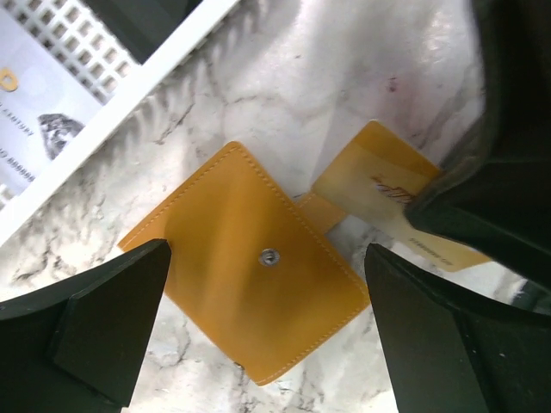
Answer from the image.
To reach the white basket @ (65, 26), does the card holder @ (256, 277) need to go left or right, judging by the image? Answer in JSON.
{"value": "left"}
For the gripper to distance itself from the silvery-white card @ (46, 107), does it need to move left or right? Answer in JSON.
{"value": "right"}
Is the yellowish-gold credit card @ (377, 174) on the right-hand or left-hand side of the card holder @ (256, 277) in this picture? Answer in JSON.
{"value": "right"}
